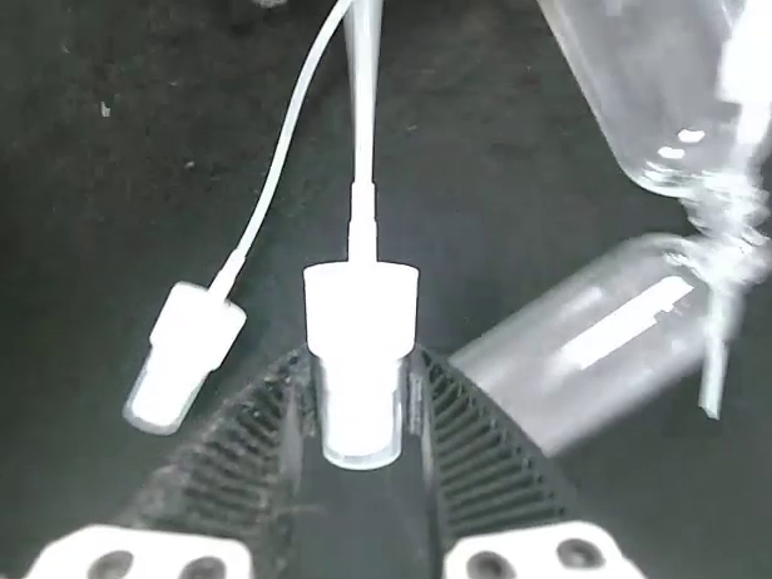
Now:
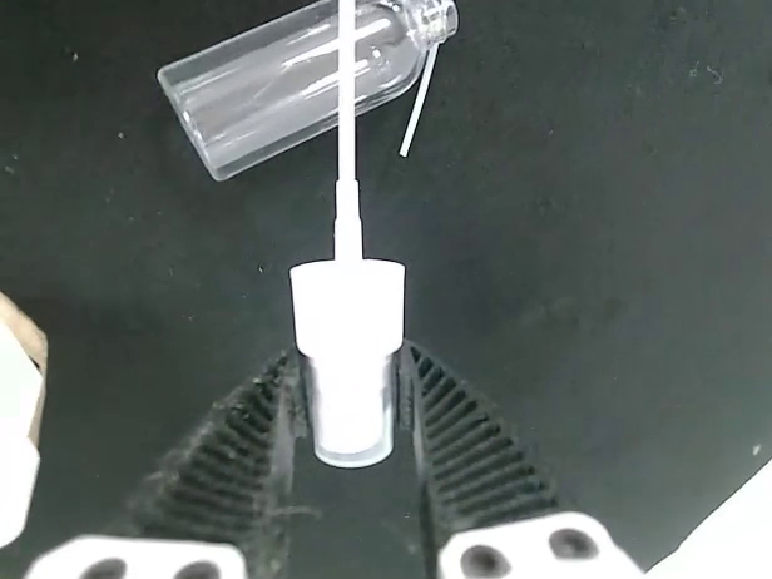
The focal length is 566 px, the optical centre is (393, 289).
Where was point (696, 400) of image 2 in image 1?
out of view
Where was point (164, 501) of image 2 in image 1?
on the gripper
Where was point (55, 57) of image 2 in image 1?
hidden
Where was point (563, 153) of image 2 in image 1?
out of view
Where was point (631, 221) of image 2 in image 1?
out of view
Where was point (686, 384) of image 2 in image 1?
out of view
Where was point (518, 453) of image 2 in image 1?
on the gripper
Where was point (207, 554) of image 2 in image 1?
on the gripper
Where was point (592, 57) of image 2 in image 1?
out of view
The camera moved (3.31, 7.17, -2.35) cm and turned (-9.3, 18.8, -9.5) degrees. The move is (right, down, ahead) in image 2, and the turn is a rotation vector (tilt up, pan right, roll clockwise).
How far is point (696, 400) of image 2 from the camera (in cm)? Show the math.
Same point in image 1: out of view, so can't triangulate
Estimated depth: about 41.2 cm
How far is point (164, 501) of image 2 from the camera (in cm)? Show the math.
Same point in image 1: it moves with the camera, so can't triangulate
Estimated depth: about 8.6 cm
